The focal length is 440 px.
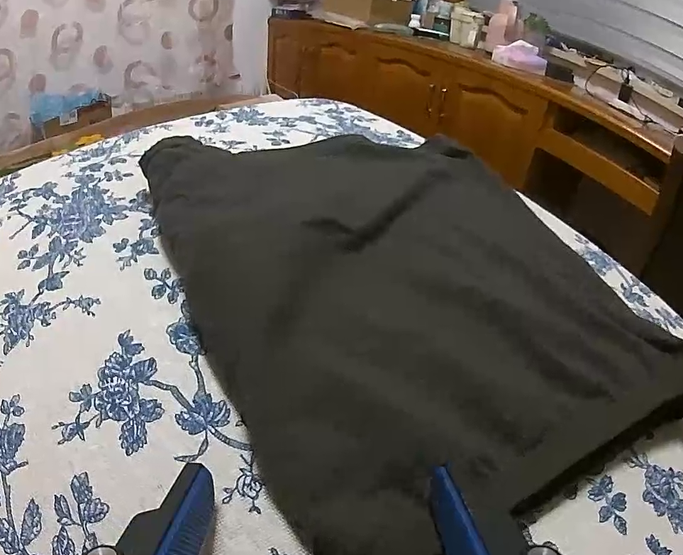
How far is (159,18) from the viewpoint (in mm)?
1593

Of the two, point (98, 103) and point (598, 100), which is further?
point (98, 103)

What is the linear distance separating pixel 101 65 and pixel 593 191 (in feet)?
6.478

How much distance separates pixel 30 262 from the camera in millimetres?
196

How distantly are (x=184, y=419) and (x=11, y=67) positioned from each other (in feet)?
6.499

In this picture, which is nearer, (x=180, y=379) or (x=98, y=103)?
(x=180, y=379)

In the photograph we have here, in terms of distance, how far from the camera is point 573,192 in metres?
1.387

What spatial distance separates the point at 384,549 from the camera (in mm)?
100

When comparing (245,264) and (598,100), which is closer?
(245,264)

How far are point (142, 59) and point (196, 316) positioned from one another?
1975 millimetres

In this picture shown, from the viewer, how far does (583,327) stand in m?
0.185

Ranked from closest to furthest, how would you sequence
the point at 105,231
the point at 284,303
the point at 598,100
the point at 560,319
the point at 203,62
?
the point at 284,303 < the point at 560,319 < the point at 105,231 < the point at 598,100 < the point at 203,62

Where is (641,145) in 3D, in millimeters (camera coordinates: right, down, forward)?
(780, -390, 926)

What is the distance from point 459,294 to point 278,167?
135mm

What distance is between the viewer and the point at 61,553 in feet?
0.297

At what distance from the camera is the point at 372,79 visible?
158.9 centimetres

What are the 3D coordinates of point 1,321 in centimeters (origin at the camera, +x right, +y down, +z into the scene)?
(-15.9, 1.2, 16.1)

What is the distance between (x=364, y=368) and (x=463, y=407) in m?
0.037

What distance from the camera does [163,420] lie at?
0.134 meters

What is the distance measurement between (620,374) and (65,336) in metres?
0.241

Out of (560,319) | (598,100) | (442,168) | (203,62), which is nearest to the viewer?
(560,319)

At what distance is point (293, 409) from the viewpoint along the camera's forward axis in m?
0.135

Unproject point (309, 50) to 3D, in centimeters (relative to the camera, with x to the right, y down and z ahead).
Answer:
(-13.0, -104.7, 180.8)
